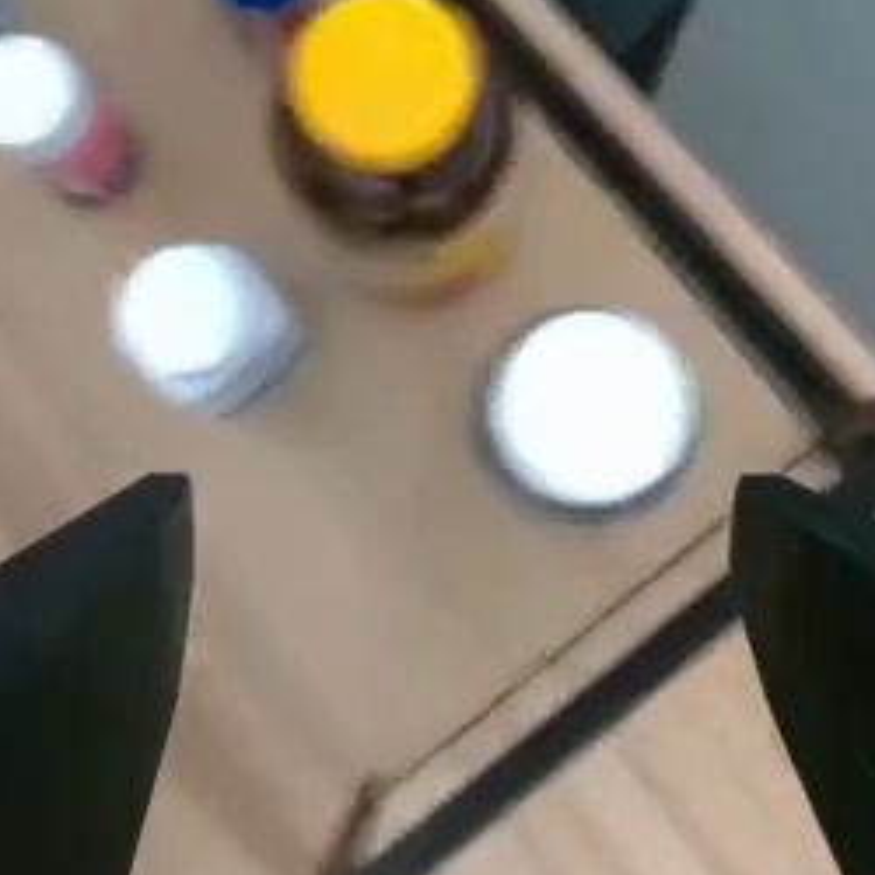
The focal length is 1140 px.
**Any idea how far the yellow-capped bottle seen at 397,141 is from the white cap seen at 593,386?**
My estimate is 8.1 centimetres.

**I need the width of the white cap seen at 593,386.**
5.5 centimetres, roughly.

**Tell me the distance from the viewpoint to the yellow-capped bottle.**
I'd estimate 29.3 centimetres.

